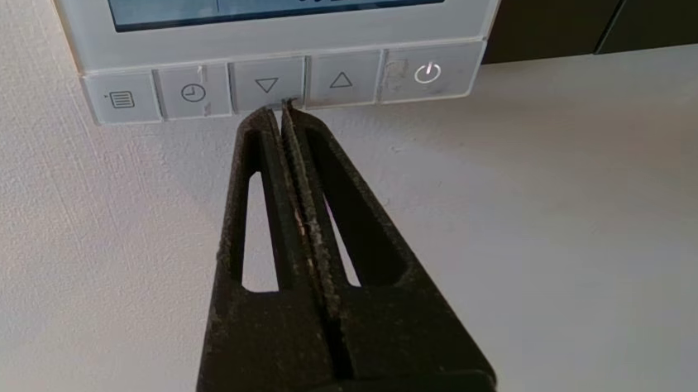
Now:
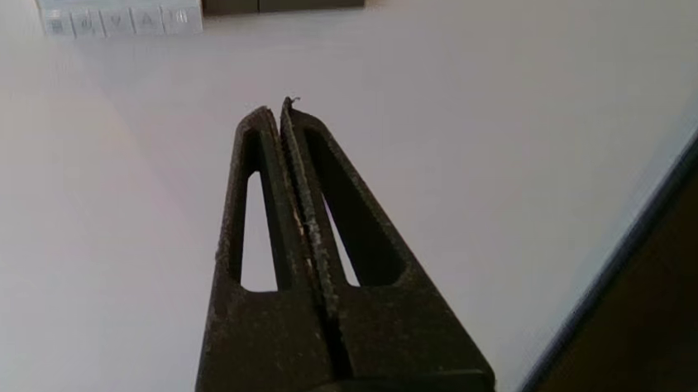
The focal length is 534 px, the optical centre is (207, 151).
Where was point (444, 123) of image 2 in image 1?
out of view
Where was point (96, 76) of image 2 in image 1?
[188, 175]
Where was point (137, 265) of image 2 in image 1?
out of view
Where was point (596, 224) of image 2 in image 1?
out of view
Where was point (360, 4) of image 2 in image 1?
out of view
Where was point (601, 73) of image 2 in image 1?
out of view
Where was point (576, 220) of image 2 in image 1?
out of view
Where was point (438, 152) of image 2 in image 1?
out of view
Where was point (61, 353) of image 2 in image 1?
out of view
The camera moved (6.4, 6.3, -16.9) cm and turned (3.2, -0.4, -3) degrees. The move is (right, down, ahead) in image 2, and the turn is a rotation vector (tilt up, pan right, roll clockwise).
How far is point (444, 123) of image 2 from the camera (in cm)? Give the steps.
In image 1: out of view, so can't triangulate
Depth by eye ≈ 35.5 cm
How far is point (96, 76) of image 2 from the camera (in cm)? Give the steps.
In image 1: (188, 175)
Lens distortion: small
Corrected for the turn = (188, 175) rotated by (-3.2, 0.4, 3) degrees = (190, 204)
Shift in y = 204 - 76 = 128 px
Pixels from centre = 204 - 151 = 53 px
Depth = (focal length · move down - pixels from centre · move ahead) / shift = (534 · 6.3 - 53 · (-16.9)) / 128 = (3364.2 - (-895.7)) / 128 = 4259.9 / 128 = 33.3 cm
